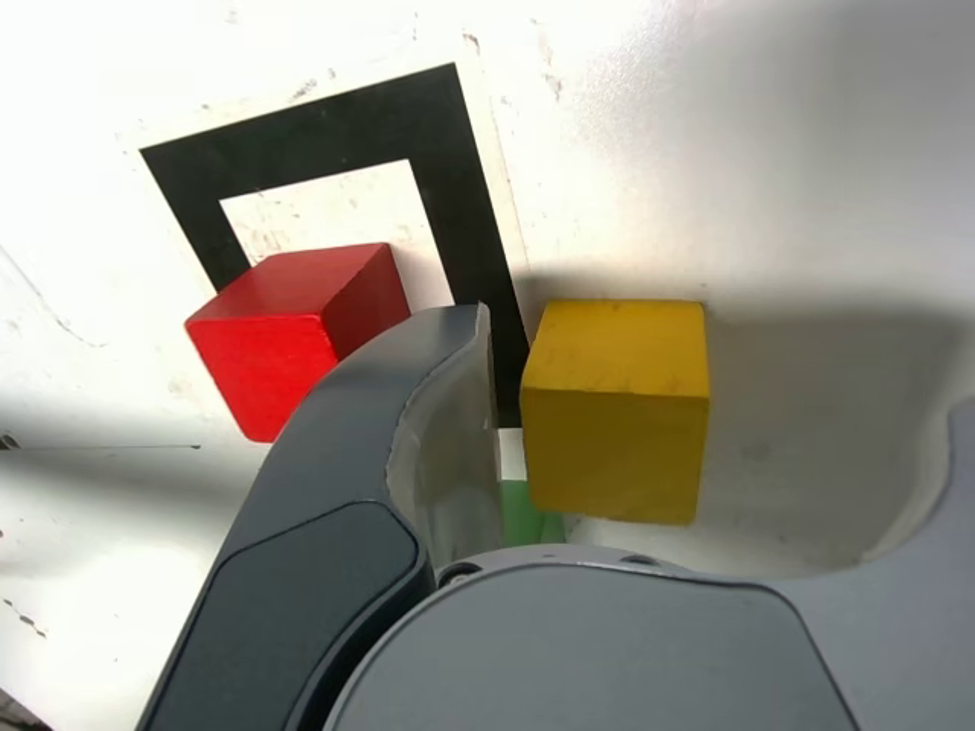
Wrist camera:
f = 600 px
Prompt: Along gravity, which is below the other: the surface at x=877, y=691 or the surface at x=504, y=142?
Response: surface at x=504, y=142

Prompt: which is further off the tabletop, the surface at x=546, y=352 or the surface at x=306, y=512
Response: surface at x=306, y=512

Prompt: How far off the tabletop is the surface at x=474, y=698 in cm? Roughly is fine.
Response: 12

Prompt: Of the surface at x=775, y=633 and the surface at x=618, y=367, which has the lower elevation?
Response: surface at x=618, y=367

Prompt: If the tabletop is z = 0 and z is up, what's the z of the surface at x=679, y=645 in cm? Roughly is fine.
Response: 11

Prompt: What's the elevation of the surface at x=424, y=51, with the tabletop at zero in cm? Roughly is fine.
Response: 0

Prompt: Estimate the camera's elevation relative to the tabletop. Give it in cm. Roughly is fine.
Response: 14

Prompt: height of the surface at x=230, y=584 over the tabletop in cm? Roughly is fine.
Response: 11

